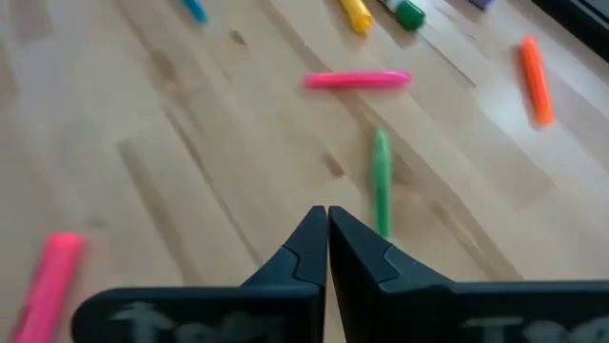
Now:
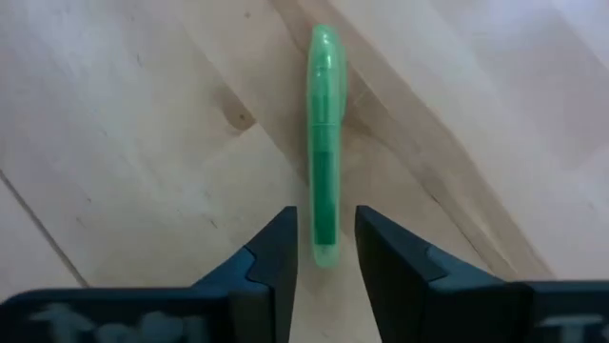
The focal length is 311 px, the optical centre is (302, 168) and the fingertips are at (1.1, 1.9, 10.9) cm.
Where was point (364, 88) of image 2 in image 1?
[402, 161]
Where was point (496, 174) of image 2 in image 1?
[477, 210]
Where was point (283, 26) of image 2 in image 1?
[358, 127]
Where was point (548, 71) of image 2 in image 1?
[502, 161]
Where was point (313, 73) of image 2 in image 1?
[375, 150]
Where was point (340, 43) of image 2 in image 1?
[388, 136]
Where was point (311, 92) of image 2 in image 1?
[376, 160]
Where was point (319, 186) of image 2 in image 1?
[381, 207]
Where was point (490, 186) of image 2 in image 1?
[474, 216]
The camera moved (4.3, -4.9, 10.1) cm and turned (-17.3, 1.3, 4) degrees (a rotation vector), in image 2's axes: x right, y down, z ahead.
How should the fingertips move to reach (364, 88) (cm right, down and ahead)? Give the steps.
Same point in image 1: (402, 161)
Lens distortion: small
Without the rotation = (402, 161) rotated by (17.3, -1.3, -4) degrees = (396, 57)
Parallax in x = 396 - 364 = 32 px
Pixels from centre = 396 - 302 = 94 px
Depth = (focal length · move right - pixels from centre · move ahead) / parallax = (311 · 4.3 - 94 · 10.1) / 32 = (1337.3 - 949.4) / 32 = 387.9 / 32 = 12.1 cm
Right of the camera = (x - centre x) · depth / focal length = (364 - 302) · 12.1 / 311 = 2.4 cm
Down from the camera = (y - centre y) · depth / focal length = (88 - 168) · 12.1 / 311 = -3.1 cm
From the fingertips = (right, down, depth) - fingertips = (2.4, -3.1, 12.1) - (1.1, 1.9, 10.9) = (1.3, -5.0, 1.2) cm
Between the fingers? no
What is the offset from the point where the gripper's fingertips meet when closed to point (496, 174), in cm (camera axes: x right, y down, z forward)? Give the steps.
Same point in image 1: (477, 210)
Lens distortion: small
Without the rotation = (477, 210) rotated by (17.3, -1.3, -4) degrees = (469, 103)
Parallax in y = 103 - 174 = -71 px
Pixels from centre = 103 - 168 = -65 px
Depth = (focal length · move down - pixels from centre · move ahead) / parallax = (311 · (-4.9) - (-65) · 10.1) / (-71) = (-1523.9 - (-656.5)) / (-71) = -867.4 / (-71) = 12.2 cm
Right of the camera = (x - centre x) · depth / focal length = (496 - 302) · 12.2 / 311 = 7.6 cm
Down from the camera = (y - centre y) · depth / focal length = (174 - 168) · 12.2 / 311 = 0.2 cm
From the fingertips = (right, down, depth) - fingertips = (7.6, 0.2, 12.2) - (1.1, 1.9, 10.9) = (6.5, -1.7, 1.3) cm
Between the fingers? no
